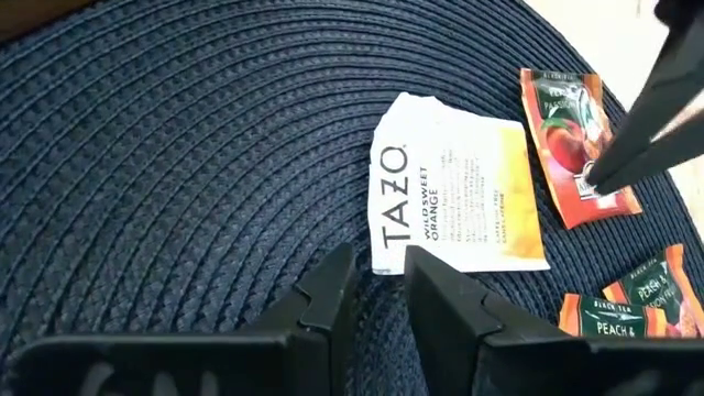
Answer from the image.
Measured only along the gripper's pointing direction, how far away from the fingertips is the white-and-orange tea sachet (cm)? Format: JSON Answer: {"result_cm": 2.5}
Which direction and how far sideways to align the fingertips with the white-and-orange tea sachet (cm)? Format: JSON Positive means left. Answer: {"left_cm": -2.7}
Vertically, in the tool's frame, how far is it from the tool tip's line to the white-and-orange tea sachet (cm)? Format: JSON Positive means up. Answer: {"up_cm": 1.2}
